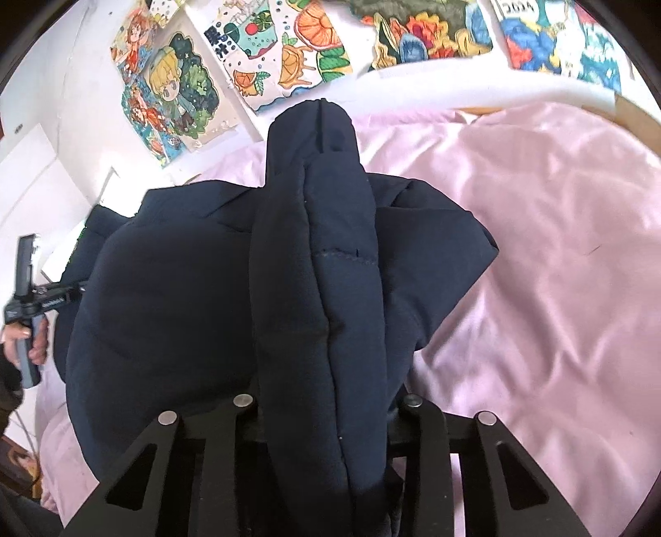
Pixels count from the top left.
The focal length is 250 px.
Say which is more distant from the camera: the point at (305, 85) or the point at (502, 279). the point at (305, 85)
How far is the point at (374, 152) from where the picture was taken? 28.4 cm
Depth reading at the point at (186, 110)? 47.9 cm
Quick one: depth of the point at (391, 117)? 32.4 cm
